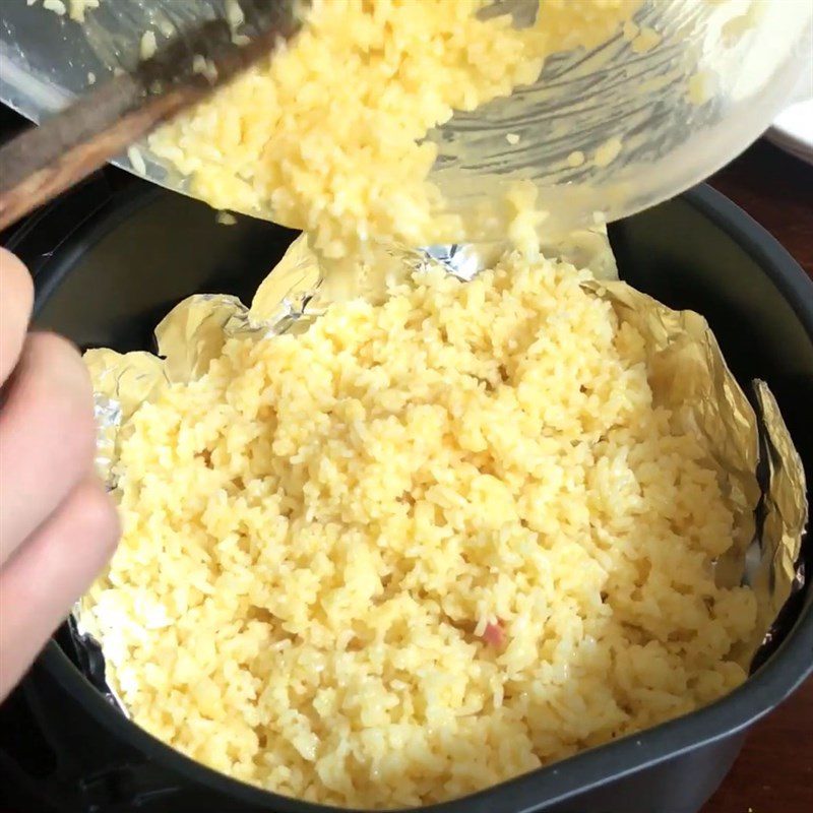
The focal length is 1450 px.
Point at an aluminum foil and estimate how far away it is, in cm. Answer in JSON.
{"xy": [668, 363], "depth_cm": 39.1}
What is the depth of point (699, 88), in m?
0.326
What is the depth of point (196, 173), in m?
0.337
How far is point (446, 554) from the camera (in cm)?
36.1
